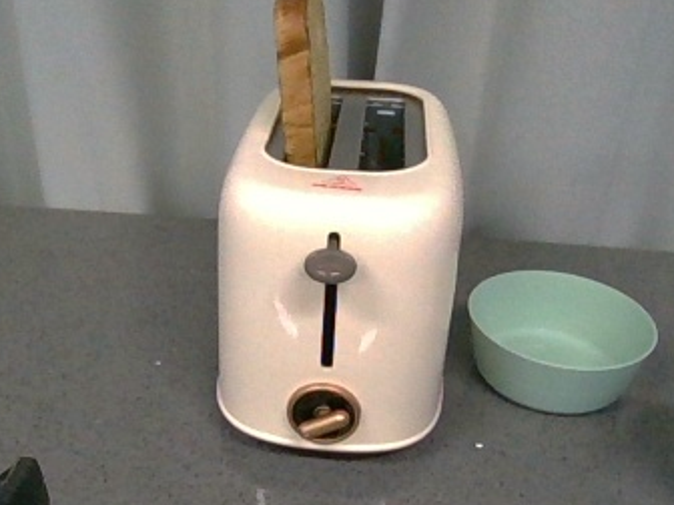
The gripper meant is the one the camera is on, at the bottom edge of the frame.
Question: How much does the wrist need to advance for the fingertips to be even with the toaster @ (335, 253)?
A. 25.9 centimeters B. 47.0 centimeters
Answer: A. 25.9 centimeters

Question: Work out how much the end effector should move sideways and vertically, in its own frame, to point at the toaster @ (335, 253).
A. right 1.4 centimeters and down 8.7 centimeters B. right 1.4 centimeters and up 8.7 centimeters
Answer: A. right 1.4 centimeters and down 8.7 centimeters

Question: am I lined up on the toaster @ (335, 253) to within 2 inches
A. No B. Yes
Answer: A. No

